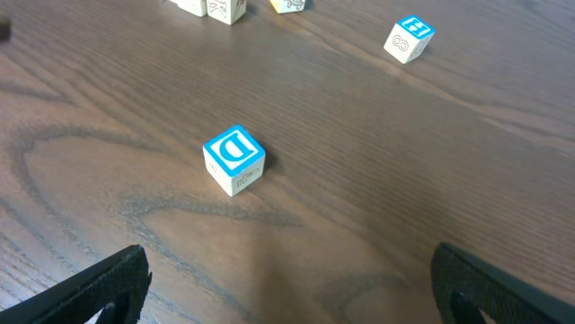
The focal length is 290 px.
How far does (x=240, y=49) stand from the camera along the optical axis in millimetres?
273

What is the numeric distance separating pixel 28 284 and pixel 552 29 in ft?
1.905

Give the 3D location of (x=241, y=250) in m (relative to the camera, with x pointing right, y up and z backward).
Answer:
(-0.027, -0.056, -0.183)

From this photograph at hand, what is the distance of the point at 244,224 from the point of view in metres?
0.191

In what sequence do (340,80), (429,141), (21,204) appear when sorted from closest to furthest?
(21,204)
(429,141)
(340,80)

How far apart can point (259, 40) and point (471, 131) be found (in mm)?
215

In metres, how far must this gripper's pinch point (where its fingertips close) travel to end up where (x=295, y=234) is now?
0.099

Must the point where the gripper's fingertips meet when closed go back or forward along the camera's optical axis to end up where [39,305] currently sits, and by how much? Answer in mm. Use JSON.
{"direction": "back", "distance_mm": 33}

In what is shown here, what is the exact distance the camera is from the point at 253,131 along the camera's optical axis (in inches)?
9.00

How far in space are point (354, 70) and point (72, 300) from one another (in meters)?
0.271

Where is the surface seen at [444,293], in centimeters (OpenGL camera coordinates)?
(4.7, -3.9, -8.5)

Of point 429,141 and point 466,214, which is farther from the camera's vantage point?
point 429,141

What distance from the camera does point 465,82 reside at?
29.5cm

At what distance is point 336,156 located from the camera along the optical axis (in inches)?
8.99

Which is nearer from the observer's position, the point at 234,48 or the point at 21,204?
the point at 21,204

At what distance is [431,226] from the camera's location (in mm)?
209

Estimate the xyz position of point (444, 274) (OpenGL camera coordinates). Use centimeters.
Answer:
(4.7, -3.3, -8.5)

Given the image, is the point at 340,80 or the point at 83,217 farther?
the point at 340,80

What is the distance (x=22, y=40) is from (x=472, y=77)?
42.0 centimetres

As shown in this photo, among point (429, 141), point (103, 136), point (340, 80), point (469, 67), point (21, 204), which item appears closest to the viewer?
point (21, 204)

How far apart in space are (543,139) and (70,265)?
0.388 metres

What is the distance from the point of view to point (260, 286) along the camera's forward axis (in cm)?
17.4

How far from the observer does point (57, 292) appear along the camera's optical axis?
0.067 meters

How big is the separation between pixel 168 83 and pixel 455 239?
0.828 ft

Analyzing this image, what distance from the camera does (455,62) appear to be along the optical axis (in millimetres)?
309

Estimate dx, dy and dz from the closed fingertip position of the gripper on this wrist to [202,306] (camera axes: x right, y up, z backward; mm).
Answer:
(-47, -48, -70)

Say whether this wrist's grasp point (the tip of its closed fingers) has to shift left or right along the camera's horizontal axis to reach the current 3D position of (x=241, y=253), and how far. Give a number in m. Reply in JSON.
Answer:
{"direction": "left", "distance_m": 0.027}
